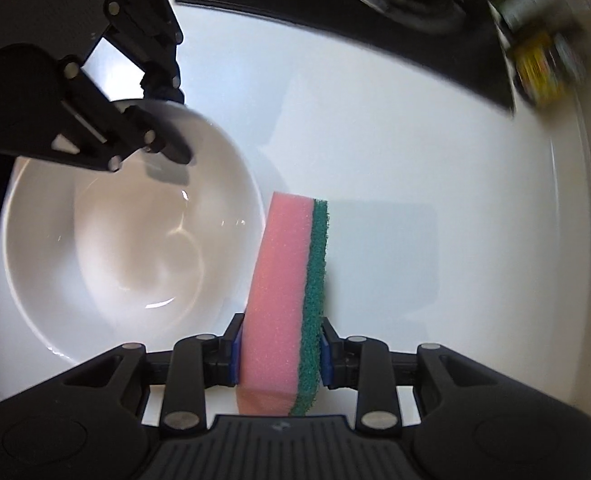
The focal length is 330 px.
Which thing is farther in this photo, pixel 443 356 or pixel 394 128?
pixel 394 128

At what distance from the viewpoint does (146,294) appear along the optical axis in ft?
0.699

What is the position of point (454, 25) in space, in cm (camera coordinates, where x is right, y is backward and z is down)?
(17.9, -28.9, -23.8)

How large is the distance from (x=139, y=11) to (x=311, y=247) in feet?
0.398

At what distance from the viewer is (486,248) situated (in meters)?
0.274

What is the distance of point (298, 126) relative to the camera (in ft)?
0.815

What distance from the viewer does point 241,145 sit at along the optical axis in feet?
0.782

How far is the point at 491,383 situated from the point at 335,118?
0.230 metres

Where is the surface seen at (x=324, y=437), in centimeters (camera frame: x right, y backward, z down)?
(0.5, -5.3, 3.5)

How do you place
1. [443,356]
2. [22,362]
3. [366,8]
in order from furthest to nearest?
[366,8] > [22,362] > [443,356]

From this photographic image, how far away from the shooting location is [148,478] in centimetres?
3.9

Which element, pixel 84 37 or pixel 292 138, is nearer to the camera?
pixel 84 37

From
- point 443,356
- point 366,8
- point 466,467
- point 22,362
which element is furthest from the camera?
point 366,8

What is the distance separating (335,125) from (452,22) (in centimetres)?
21.4

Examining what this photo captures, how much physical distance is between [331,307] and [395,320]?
0.181ft

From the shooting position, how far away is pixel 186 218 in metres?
0.218

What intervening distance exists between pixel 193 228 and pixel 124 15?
14.5cm

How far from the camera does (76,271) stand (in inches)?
7.66

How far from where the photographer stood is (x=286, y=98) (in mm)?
248

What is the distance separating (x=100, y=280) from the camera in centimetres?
20.4

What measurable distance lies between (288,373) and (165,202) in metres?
0.152

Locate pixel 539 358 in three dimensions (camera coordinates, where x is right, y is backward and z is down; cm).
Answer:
(26.7, -28.0, 12.8)

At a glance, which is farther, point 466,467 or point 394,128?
point 394,128
